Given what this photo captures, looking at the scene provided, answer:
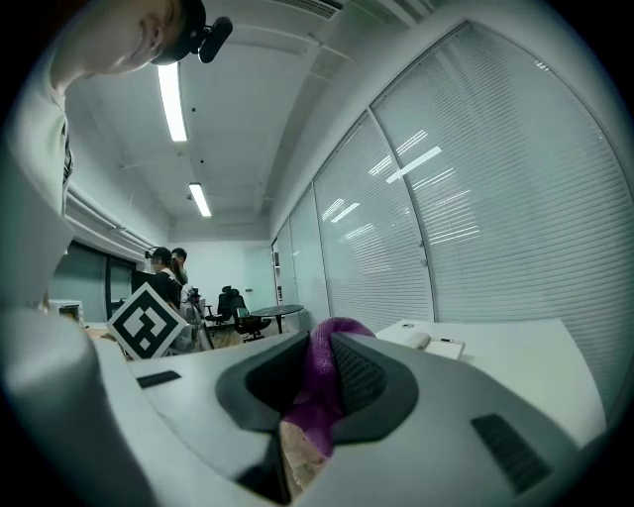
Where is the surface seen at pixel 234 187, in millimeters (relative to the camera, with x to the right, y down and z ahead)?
(-2162, -1759, 3340)

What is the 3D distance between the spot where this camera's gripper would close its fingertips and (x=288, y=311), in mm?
2141

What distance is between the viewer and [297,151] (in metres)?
2.394

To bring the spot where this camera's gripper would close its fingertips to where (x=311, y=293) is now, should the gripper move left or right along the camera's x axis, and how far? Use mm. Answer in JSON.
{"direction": "left", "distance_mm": 97}

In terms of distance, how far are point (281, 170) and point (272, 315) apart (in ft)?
9.956

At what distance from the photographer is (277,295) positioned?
14.364 feet

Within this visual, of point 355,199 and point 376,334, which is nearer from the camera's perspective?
point 376,334

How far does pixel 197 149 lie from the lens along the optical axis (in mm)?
1949

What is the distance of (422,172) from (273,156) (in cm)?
274.3

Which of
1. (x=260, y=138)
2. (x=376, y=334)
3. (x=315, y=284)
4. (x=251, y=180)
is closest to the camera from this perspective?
(x=376, y=334)

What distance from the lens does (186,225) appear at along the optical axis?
3.777 m

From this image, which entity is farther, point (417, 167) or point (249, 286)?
point (249, 286)

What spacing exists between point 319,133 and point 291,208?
1389mm

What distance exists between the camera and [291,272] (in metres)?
2.911

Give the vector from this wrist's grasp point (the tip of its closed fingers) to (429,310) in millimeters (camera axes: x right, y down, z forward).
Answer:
(598, 236, 564)

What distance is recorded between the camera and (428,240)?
701 millimetres

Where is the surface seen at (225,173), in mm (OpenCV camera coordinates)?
(-2096, -1855, 2793)

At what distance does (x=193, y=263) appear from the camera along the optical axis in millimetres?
3681

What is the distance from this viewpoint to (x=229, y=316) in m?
3.300

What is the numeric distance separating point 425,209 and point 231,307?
10.757 ft

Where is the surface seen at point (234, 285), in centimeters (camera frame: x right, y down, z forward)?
(-250.9, 87.0, 406.4)

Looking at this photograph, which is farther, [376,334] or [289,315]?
[289,315]

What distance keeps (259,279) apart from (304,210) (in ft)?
10.053

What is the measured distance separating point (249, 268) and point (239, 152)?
3187 mm

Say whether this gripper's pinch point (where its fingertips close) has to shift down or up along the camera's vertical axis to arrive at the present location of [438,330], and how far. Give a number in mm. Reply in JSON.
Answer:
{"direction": "down", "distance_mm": 287}

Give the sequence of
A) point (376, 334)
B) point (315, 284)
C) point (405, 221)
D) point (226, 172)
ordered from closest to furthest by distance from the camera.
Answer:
point (376, 334) < point (405, 221) < point (315, 284) < point (226, 172)

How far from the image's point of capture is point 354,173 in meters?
1.204
